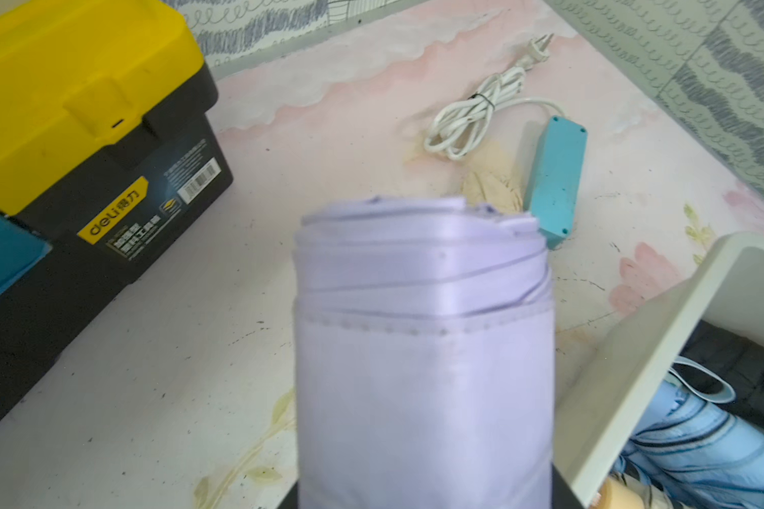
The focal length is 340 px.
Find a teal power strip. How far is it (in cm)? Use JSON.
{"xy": [558, 166], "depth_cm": 39.3}
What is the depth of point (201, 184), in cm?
30.6
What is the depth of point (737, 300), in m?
0.28
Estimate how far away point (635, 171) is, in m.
0.46
